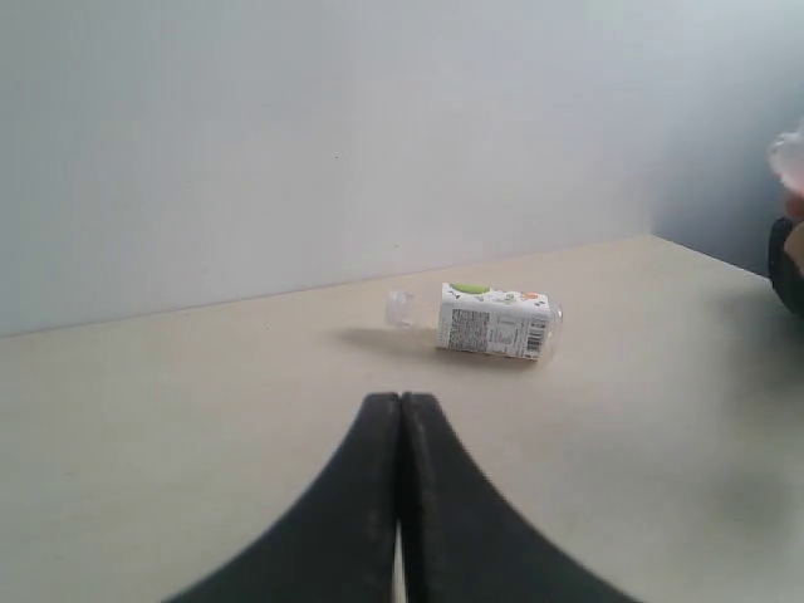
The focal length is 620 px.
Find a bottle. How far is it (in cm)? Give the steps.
Location: (467, 319)
Endpoints: (387, 304), (560, 332)
Size in the image = √((560 - 387)² + (332 - 304)²) = 175 px
Actual size ≈ 18.1 cm
Depth = focal length × actual size / size in the image = 620 × 18.1 / 175 = 64.1 cm
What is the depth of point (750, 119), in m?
1.102
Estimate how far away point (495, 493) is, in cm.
8.3
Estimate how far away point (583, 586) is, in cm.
6.1
